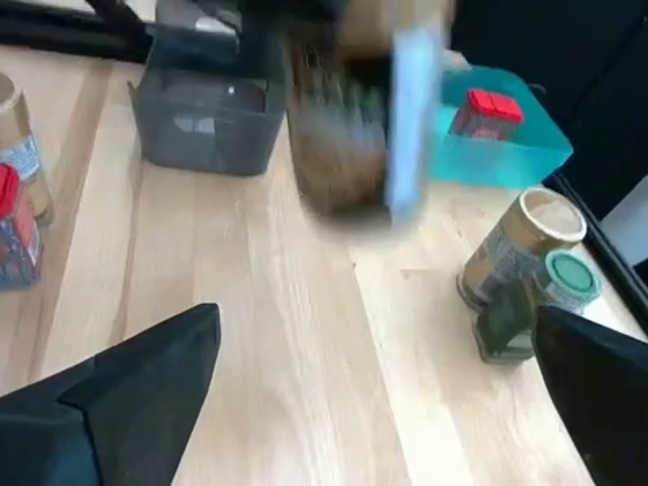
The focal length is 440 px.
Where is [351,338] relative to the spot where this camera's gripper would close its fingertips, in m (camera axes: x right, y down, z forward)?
(0.010, 0.058, 0.246)

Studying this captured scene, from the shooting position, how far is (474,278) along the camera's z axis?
39.3 centimetres

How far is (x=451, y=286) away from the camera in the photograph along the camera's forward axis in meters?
0.42

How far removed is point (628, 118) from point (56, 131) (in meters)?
1.80

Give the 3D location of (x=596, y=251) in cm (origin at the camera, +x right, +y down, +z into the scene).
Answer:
(31.7, 1.0, 50.0)

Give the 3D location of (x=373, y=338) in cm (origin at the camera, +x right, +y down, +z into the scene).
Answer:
(4.1, 7.8, 36.0)

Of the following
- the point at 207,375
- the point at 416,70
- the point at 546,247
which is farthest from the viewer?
the point at 546,247

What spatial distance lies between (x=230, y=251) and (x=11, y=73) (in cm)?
32.4

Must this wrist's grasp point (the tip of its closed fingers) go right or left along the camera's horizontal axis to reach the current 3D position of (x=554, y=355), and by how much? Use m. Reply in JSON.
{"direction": "right", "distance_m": 0.038}

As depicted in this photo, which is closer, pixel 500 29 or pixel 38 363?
pixel 38 363

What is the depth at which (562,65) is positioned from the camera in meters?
1.37

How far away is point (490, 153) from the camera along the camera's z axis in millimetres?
497

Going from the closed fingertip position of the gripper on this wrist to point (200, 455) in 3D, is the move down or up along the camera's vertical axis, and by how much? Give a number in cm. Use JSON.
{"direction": "down", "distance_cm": 11.4}

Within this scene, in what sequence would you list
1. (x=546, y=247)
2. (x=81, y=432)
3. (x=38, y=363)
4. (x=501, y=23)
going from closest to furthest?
(x=81, y=432) < (x=38, y=363) < (x=546, y=247) < (x=501, y=23)

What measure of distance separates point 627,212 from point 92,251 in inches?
98.32

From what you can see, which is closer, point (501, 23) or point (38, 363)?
point (38, 363)

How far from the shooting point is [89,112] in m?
0.46

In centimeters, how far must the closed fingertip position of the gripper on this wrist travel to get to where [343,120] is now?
6.7

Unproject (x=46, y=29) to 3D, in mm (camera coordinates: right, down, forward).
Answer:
(-321, -248, 511)

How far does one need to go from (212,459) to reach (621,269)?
0.46m

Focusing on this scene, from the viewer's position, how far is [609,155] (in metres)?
1.69

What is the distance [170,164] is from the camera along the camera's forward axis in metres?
0.42

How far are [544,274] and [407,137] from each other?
0.713 feet

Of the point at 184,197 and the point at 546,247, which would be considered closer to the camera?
the point at 546,247

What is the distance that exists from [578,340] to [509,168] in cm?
47.9

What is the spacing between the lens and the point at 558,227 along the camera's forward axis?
1.100ft

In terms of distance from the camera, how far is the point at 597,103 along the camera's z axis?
1.48 meters
